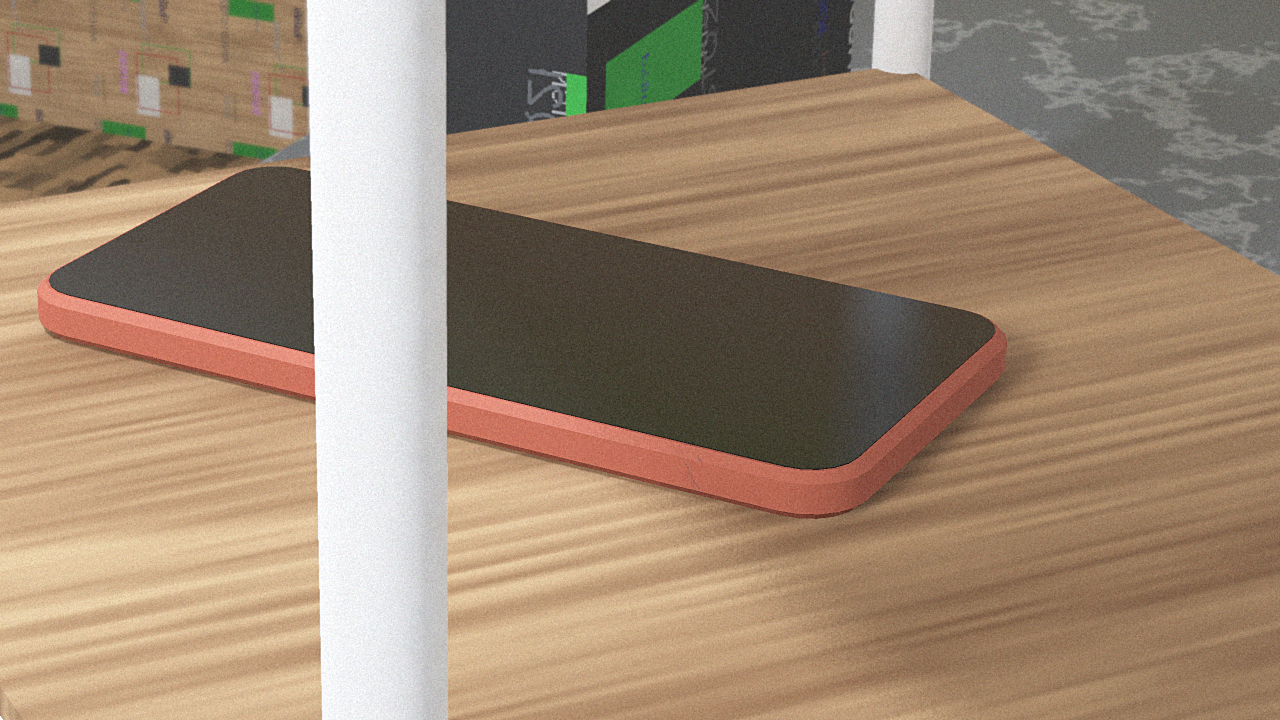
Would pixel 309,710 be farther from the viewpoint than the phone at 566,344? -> no
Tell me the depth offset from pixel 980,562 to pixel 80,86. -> By about 348.5 cm.
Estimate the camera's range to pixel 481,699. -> Maybe 46.3 cm.
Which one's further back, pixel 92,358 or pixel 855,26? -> Pixel 855,26 lies farther out.
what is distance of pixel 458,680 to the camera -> Maybe 46.8 cm.
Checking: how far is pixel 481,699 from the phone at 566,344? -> Straight line: 10.4 cm.
